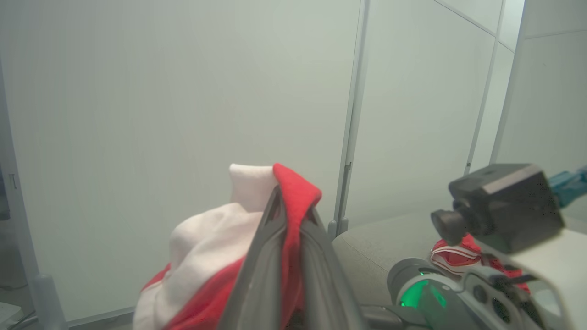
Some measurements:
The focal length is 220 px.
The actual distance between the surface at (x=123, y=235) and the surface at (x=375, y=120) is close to 100.9 cm.
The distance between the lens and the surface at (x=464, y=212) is 9.5 cm.
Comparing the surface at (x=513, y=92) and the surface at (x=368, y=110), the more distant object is the surface at (x=513, y=92).
